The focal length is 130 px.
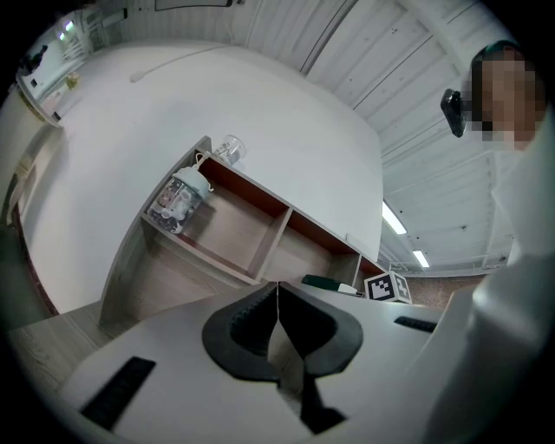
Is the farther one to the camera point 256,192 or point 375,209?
point 375,209

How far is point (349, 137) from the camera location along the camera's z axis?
2.764 ft

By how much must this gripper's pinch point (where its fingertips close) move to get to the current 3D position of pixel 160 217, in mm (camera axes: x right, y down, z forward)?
(-252, -60, 112)

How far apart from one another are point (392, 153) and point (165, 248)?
2.352m

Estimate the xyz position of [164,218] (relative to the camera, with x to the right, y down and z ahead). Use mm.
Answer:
(-240, -3, 228)

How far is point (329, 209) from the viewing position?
1.899 feet

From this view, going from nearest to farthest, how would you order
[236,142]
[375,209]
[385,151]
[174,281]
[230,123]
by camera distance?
1. [174,281]
2. [236,142]
3. [230,123]
4. [375,209]
5. [385,151]

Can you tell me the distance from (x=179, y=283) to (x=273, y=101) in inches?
39.37

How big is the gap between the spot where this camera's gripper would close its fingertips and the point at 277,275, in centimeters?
35.0

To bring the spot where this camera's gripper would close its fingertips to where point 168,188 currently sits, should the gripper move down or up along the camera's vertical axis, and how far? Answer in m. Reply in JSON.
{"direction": "up", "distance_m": 0.123}

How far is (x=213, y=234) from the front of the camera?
0.388 m

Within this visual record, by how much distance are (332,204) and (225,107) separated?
706 mm

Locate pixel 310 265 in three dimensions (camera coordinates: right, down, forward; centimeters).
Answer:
(12.7, 17.6, 48.3)

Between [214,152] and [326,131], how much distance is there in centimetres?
73.8

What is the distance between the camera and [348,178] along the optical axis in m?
0.690

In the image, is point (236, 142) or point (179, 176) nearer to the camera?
point (179, 176)

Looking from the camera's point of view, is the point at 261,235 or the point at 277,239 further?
the point at 261,235

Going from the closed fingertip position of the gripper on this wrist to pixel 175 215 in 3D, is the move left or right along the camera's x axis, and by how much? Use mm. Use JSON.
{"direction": "left", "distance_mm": 231}

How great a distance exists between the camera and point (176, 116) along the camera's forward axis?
403 mm

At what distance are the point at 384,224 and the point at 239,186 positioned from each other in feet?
10.811

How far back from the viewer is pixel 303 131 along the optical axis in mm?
646

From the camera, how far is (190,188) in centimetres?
25.2

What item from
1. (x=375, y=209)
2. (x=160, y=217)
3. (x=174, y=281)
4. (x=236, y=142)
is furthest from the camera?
(x=375, y=209)

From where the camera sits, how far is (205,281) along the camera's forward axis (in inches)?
13.46

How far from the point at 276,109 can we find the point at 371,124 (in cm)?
138.0

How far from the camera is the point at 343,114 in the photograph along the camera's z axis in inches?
37.02

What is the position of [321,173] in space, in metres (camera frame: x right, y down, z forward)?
(0.218, -0.232, 0.611)
